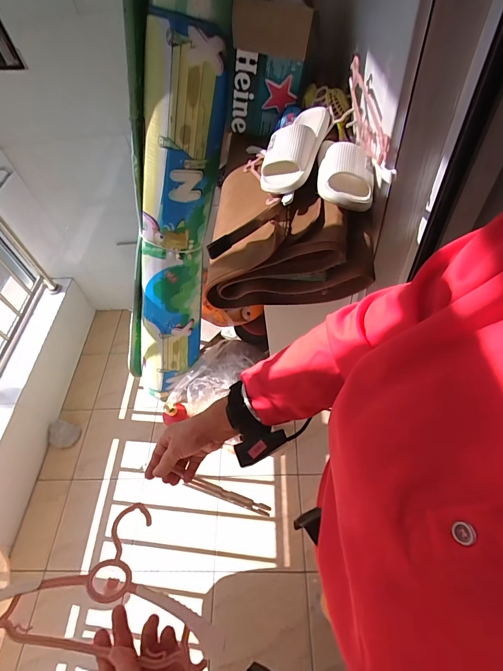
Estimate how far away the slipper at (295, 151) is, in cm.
69.8
